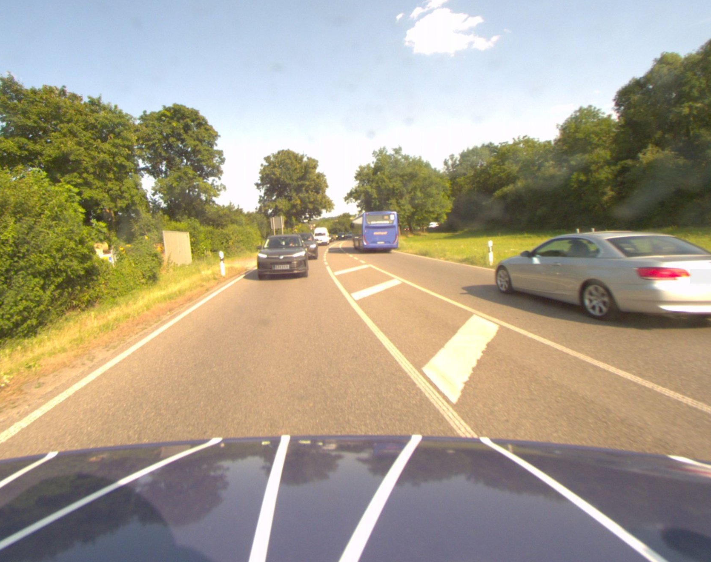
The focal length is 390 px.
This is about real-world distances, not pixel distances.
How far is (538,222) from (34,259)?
6698cm

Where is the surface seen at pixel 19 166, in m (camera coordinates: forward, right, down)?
(26.44, -27.39, -9.14)

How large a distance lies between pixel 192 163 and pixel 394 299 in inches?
1461

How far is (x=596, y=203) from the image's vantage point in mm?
51815

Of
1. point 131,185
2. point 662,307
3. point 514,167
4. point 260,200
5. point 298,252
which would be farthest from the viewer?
point 514,167

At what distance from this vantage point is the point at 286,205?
175 feet

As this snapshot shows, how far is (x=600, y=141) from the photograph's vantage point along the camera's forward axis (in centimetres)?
4957

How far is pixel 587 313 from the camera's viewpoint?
6993mm

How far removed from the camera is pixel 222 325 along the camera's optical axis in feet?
23.8

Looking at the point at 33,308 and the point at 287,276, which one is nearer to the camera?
the point at 33,308

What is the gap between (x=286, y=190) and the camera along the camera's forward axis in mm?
55027

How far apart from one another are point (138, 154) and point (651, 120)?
183 ft

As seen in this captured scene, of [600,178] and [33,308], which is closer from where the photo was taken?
[33,308]

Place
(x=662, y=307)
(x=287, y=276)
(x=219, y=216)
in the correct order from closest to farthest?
(x=662, y=307), (x=287, y=276), (x=219, y=216)

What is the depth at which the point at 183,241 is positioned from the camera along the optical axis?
25.4 m

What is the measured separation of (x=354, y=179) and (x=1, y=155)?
49.0 meters

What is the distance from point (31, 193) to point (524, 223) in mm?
68395

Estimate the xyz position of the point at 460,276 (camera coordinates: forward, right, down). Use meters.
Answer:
(14.34, 3.42, -0.23)

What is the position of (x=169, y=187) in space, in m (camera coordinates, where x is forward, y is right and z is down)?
(37.60, -19.84, -9.86)

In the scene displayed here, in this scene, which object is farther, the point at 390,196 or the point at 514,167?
the point at 514,167

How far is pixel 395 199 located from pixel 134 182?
40196 mm

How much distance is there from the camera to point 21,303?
5.66m

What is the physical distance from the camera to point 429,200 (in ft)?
214
